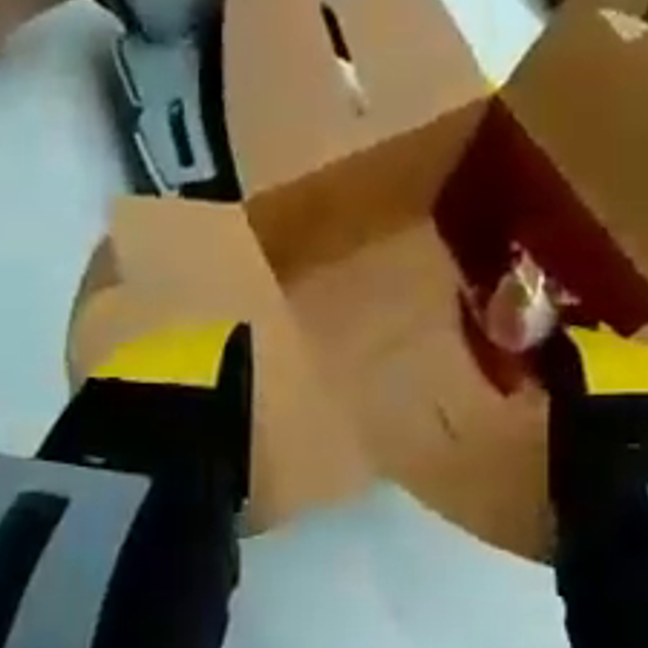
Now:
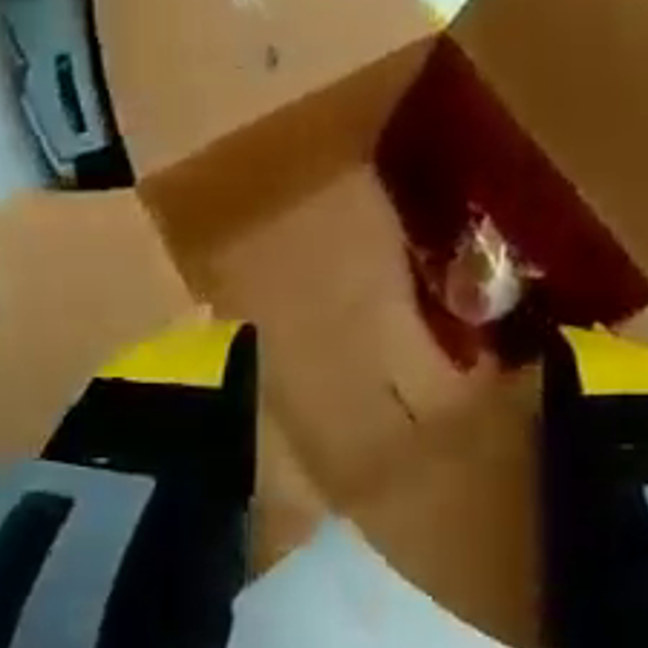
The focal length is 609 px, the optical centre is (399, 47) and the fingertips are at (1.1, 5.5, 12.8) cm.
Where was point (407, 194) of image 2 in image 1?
[461, 240]
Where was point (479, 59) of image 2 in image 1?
[524, 118]
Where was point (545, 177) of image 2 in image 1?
[576, 210]
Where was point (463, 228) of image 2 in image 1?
[506, 266]
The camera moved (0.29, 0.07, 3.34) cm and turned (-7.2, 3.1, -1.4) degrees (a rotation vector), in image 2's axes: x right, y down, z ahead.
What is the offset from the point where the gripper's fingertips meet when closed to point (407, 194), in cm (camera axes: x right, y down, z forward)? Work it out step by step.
Match in image 1: (461, 240)
Lens distortion: too large to triangulate
Depth by eye ≈ 19.7 cm
Right of the camera ≈ 0.3 cm
Down from the camera ≈ 4.9 cm
Offset = (right, down, depth) - fingertips = (0.3, 4.9, 19.7) - (1.1, 5.5, 12.8) = (-0.8, -0.6, 6.9) cm
Between the fingers? no
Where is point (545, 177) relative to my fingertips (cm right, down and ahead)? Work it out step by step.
Match in image 1: (576, 210)
Lens distortion: too large to triangulate
Depth by eye ≈ 15.4 cm
Right of the camera ≈ 3.8 cm
Down from the camera ≈ 3.4 cm
Offset = (right, down, depth) - fingertips = (3.8, 3.4, 15.4) - (1.1, 5.5, 12.8) = (2.7, -2.1, 2.6) cm
Between the fingers? no
